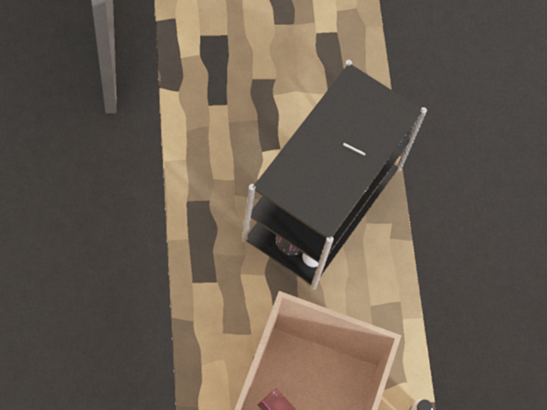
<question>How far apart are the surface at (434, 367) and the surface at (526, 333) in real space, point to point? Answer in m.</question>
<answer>0.29 metres</answer>
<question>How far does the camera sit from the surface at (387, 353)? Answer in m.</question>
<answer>2.36 metres</answer>
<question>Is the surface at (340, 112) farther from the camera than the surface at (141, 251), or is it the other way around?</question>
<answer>the surface at (141, 251)</answer>
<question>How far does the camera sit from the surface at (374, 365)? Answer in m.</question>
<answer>2.51 metres</answer>
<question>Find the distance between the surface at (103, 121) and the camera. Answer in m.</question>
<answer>3.45 metres</answer>
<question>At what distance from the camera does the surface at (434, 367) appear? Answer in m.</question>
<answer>3.24 metres</answer>
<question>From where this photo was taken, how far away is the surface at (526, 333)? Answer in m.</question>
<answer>3.30 metres</answer>
